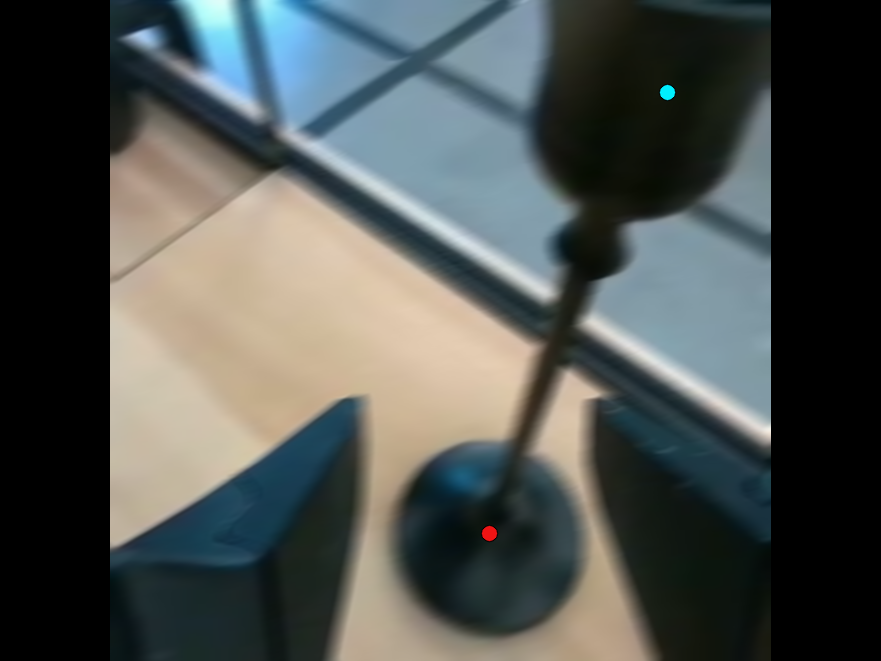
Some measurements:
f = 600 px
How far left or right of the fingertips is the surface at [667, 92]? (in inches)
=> 0.5 in right
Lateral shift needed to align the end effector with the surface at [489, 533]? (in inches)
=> 0.4 in right
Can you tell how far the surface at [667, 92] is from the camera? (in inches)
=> 2.2 in
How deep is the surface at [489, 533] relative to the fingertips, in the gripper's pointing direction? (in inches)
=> 3.1 in
